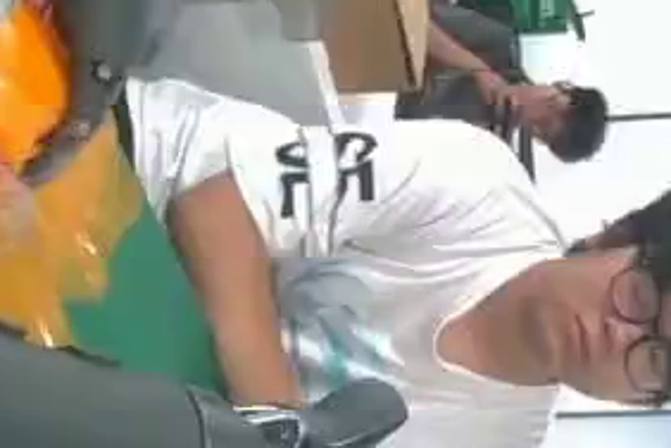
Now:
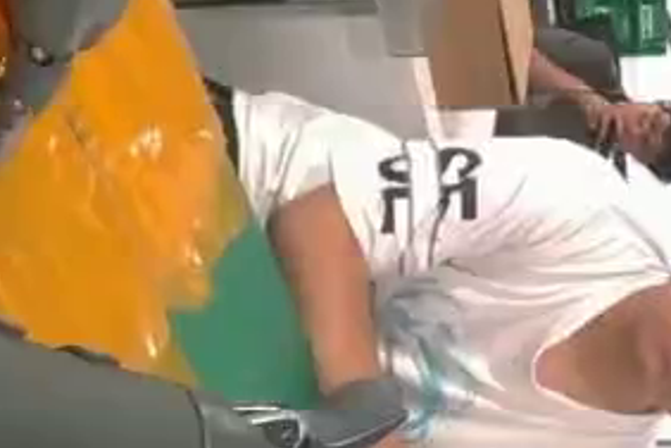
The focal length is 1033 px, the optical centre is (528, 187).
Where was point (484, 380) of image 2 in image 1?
[387, 357]
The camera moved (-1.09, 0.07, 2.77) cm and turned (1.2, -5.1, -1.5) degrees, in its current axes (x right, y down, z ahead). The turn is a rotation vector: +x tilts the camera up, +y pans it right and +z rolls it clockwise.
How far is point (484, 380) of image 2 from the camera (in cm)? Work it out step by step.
In image 1: (387, 357)
Lens distortion: small
Corrected for the turn = (387, 357) rotated by (-1.2, 5.1, 1.5) degrees = (475, 375)
Disparity in x = 475 - 484 = -9 px, too small to triangulate
Depth by eye: about 108.7 cm
